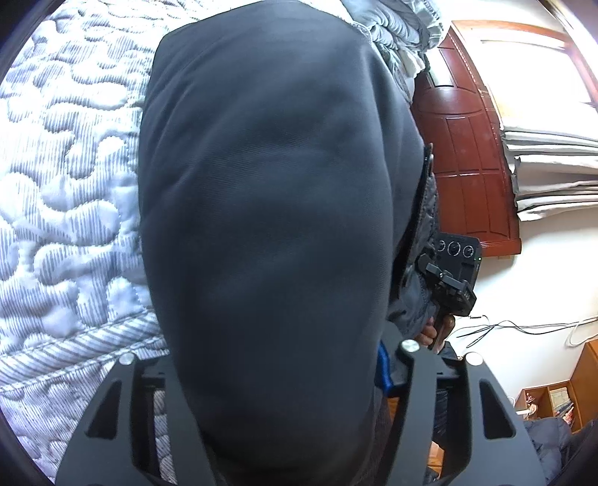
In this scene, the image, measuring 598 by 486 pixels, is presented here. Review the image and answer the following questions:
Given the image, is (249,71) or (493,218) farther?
(493,218)

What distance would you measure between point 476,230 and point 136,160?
1358mm

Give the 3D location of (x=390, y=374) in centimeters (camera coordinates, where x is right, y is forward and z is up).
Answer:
(3.2, 6.8, -4.6)

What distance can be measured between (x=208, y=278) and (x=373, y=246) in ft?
0.145

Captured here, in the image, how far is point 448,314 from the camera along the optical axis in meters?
0.232

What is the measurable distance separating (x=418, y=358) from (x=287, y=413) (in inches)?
2.02

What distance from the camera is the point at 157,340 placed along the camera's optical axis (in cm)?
9.6

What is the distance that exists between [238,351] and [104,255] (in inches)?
3.30

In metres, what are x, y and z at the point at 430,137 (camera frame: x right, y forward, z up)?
(0.708, 1.007, 0.597)

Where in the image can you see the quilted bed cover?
(67, 186)

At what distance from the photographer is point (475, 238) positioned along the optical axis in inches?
9.14

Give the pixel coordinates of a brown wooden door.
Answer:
(466, 157)

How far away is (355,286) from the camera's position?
2.38 inches

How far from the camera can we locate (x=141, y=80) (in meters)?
0.085

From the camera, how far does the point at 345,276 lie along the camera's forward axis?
0.059 metres

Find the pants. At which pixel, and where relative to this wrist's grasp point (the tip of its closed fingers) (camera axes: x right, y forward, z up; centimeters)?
[269, 223], offset (-0.7, -7.7, 4.0)

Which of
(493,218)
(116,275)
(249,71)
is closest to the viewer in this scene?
(249,71)

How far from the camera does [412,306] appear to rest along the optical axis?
0.185 meters

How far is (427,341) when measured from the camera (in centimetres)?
23.7

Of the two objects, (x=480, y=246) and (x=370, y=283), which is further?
(x=480, y=246)
